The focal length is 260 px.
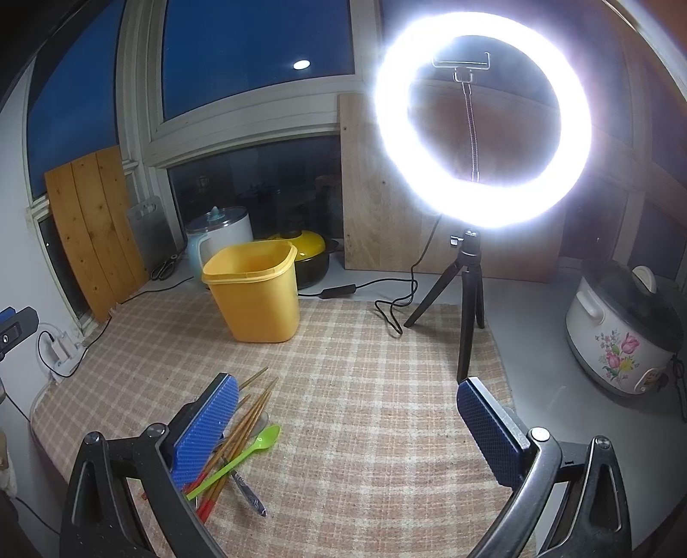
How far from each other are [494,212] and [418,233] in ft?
1.03

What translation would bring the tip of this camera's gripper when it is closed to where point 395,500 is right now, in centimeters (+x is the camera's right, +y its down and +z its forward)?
(5.2, 18.0, 9.0)

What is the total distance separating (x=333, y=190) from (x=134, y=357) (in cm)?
61.8

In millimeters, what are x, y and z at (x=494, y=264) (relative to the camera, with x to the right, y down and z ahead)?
(355, -82, 557)

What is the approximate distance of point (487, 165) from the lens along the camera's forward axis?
454mm

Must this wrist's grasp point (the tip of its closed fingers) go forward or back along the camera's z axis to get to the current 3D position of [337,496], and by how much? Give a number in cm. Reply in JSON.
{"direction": "forward", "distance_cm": 9.8}

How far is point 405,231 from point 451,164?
0.608 feet

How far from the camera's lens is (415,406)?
0.32 metres

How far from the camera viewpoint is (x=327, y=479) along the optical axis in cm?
24.5

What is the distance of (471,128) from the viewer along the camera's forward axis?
0.23 m

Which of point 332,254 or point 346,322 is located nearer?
point 346,322

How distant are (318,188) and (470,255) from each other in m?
0.48

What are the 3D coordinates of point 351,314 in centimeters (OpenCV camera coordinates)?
(1.0, 3.0, 48.7)

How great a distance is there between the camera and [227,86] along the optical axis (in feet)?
1.54

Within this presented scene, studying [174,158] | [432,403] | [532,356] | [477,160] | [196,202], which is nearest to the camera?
[477,160]

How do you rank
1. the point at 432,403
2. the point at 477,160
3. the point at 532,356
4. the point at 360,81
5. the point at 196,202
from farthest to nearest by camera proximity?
the point at 196,202 → the point at 360,81 → the point at 532,356 → the point at 432,403 → the point at 477,160

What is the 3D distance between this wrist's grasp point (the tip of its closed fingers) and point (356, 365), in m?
0.27

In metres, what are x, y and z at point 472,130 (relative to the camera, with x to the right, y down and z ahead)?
(0.141, -0.188, 0.227)

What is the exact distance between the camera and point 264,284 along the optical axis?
354 mm

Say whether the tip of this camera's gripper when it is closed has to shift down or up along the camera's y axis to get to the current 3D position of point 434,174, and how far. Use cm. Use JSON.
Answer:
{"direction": "up", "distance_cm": 18.8}

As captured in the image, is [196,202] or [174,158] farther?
[196,202]

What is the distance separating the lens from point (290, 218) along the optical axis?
0.72 metres

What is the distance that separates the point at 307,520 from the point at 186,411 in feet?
0.76

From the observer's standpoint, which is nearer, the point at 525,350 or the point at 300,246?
the point at 525,350

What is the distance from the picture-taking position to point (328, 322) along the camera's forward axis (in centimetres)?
47.2

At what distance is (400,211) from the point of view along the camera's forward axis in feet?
1.78

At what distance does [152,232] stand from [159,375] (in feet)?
1.80
